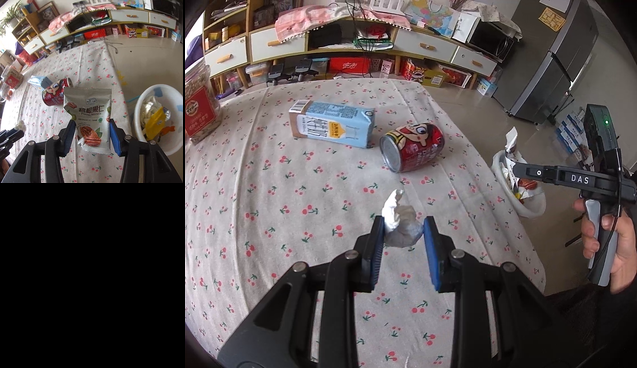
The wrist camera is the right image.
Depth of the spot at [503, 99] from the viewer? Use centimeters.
Roughly 140 cm
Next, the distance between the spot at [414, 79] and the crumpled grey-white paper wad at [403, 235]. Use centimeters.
Roughly 122 cm
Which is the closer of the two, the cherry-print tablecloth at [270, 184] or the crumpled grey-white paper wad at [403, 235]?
The crumpled grey-white paper wad
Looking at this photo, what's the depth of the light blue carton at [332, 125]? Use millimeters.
Roughly 206 mm
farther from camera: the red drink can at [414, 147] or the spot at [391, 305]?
The red drink can at [414, 147]
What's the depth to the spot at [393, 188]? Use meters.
Roughly 0.22 m
